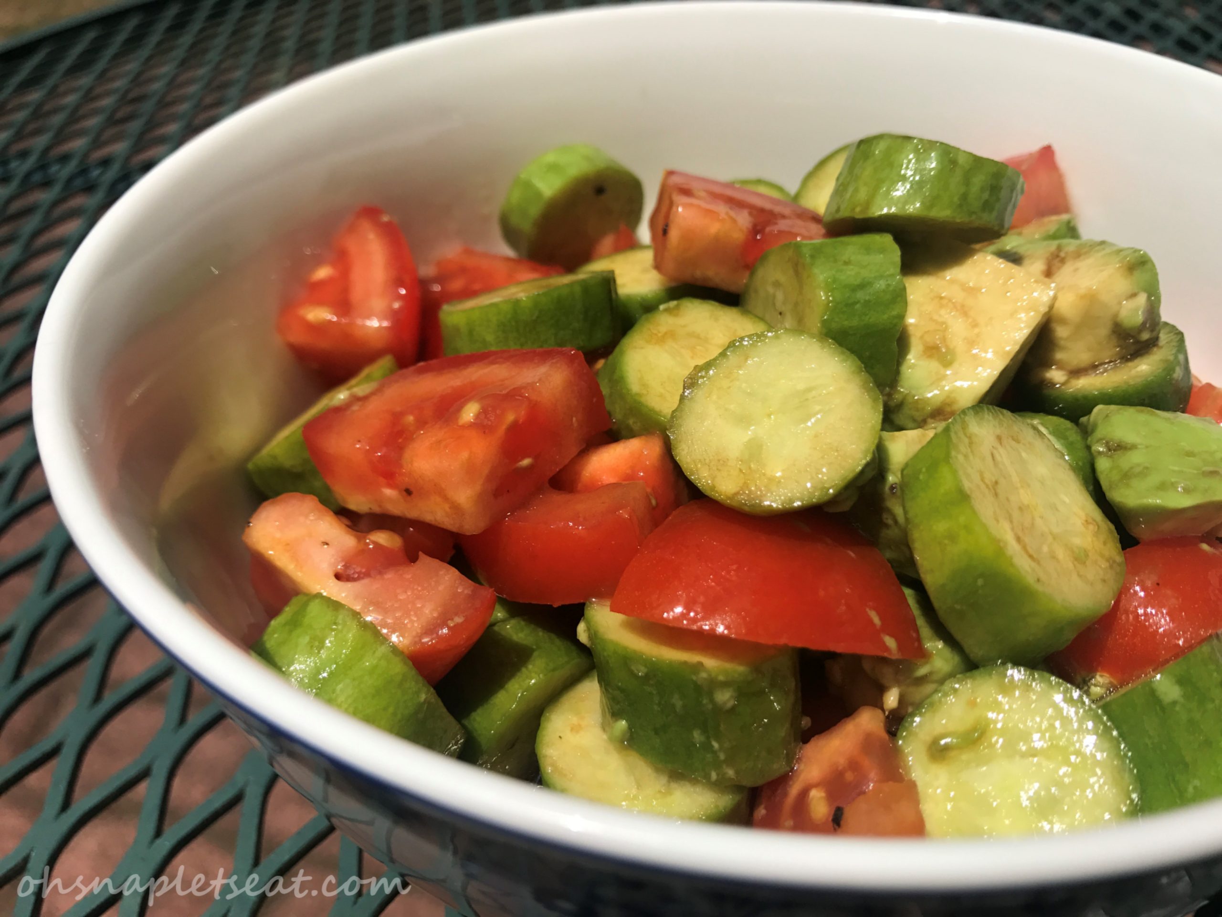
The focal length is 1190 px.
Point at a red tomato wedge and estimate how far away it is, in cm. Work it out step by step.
Location: (458, 437)
Endpoints: (321, 471), (600, 400)
Apparent span = sqrt((600 - 321)**2 + (471 - 400)**2) = 288 px
True span ~ 3.9 cm
Distance from the camera = focal length * true span / apparent span = 1190 * 3.9 / 288 = 16.1 cm
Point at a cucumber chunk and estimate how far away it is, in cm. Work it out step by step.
Location: (1008, 537)
Endpoints: (952, 420), (1057, 647)
Apparent span = sqrt((1057 - 952)**2 + (647 - 420)**2) = 250 px
True span ~ 3.0 cm
Distance from the camera = focal length * true span / apparent span = 1190 * 3.0 / 250 = 14.3 cm
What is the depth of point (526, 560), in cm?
15.4
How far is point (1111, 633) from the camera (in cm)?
15.0
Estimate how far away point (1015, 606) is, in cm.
13.9
